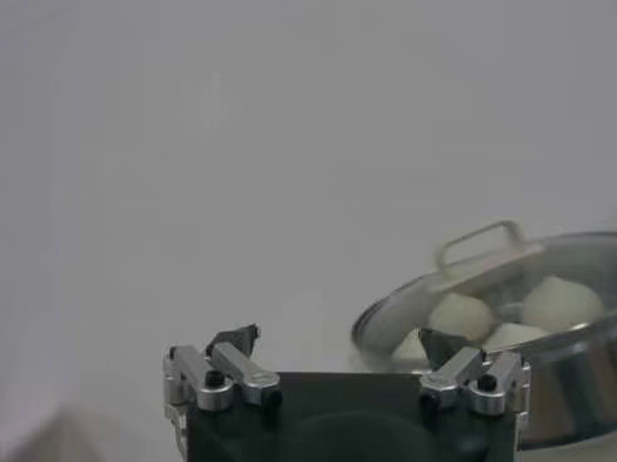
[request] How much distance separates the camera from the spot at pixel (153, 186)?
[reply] About 701 millimeters from the camera.
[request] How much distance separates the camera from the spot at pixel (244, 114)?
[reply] About 693 millimeters from the camera.
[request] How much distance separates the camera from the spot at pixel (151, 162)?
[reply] About 701 millimeters from the camera.
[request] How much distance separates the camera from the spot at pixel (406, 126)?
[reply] About 676 millimeters from the camera.
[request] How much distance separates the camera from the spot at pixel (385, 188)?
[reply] About 682 millimeters from the camera.
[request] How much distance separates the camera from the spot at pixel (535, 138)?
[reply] About 636 millimeters from the camera.
